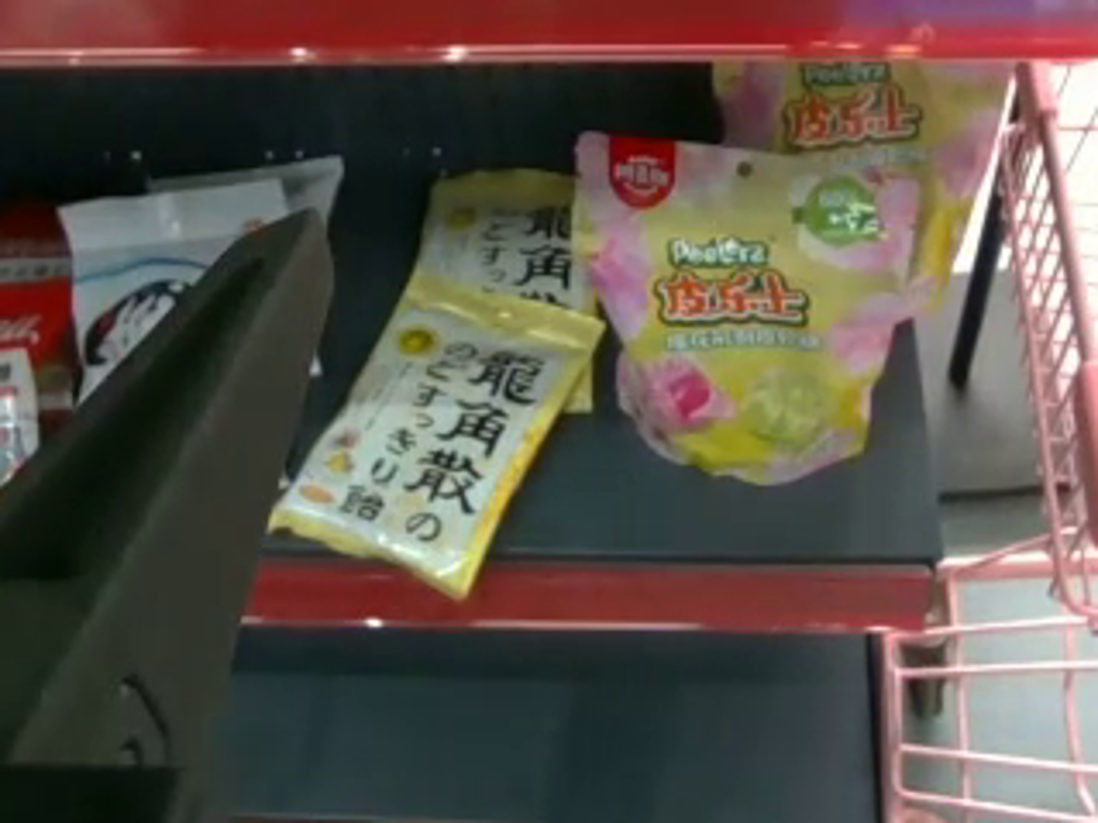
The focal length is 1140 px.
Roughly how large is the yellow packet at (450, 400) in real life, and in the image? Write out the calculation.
Physical span ≈ 18.2 cm
Edges: (368, 556), (506, 297)
Span in the image = √((506 - 368)² + (556 - 297)²) = 293 px
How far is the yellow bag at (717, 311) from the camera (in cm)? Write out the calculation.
Physical span ≈ 15.2 cm
Edges: (603, 299), (894, 332)
Span in the image = √((894 - 603)² + (332 - 299)²) = 293 px
Depth = focal length · physical span / span in the image = 1140 · 15.2 / 293 = 59.1 cm
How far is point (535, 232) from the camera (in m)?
0.76
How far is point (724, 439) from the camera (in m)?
0.64
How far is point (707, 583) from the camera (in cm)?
63.4
